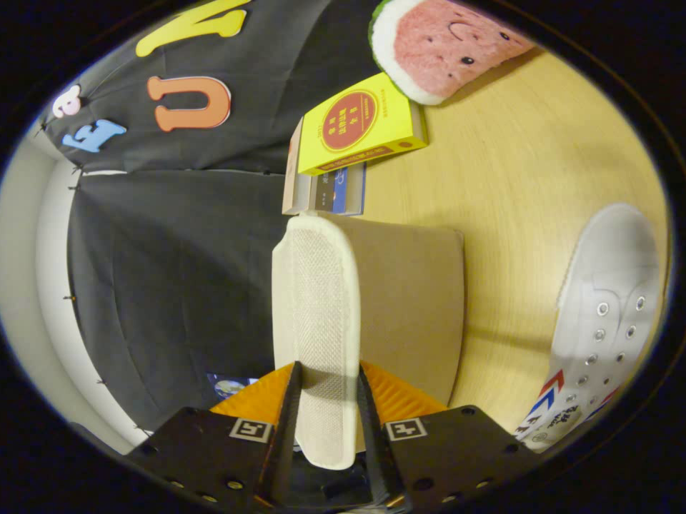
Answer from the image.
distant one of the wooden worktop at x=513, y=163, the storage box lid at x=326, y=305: The wooden worktop
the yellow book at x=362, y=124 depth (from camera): 29.2 centimetres
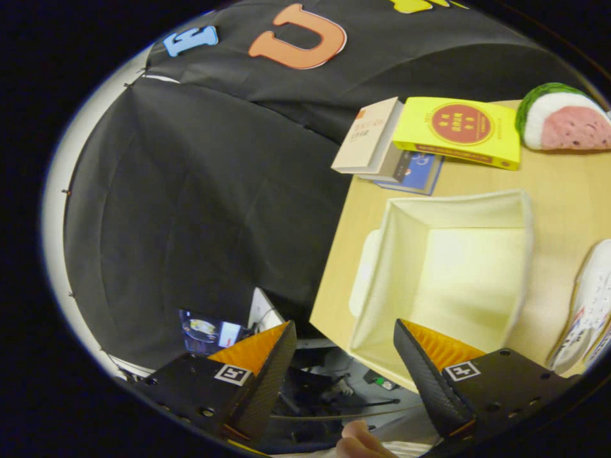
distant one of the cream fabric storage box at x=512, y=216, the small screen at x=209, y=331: The small screen
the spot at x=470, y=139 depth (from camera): 25.6 centimetres
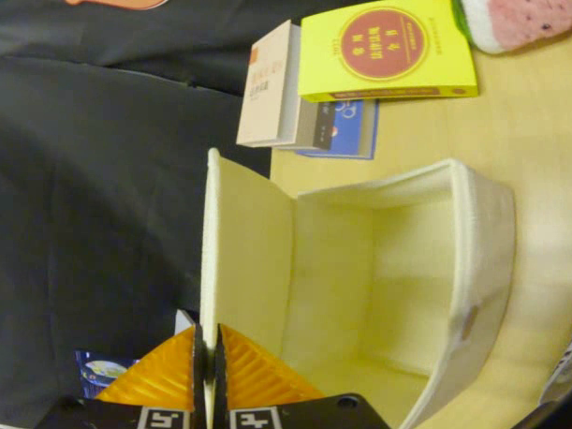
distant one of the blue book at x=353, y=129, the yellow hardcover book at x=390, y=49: The blue book
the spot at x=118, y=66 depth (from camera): 76.1 centimetres
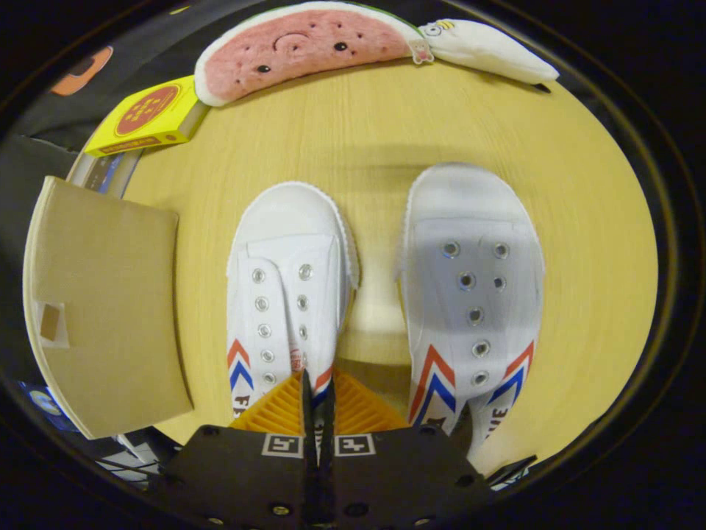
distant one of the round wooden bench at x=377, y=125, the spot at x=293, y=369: The round wooden bench at x=377, y=125
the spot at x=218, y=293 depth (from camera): 18.4 centimetres
